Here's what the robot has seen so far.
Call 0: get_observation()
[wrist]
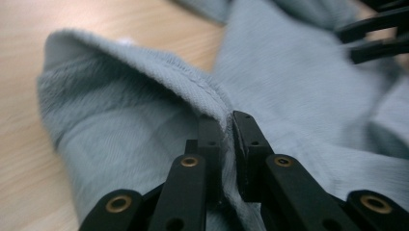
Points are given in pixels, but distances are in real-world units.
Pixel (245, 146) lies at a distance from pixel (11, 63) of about 157 mm.
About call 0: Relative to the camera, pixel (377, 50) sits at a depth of 246 mm.
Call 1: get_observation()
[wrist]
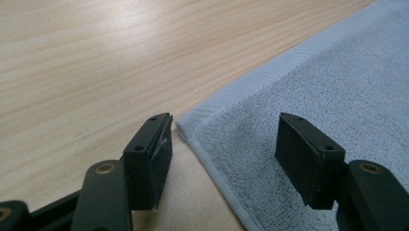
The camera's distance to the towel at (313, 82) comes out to 152 mm.
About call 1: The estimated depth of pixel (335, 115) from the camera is 141 mm.
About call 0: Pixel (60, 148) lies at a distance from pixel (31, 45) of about 97 mm.
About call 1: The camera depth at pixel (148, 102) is 123 mm.
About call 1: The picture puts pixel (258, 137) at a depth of 107 mm.
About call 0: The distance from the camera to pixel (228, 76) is 174 mm.
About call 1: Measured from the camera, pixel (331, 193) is 70 mm away.
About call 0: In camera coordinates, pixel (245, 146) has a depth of 78 mm.
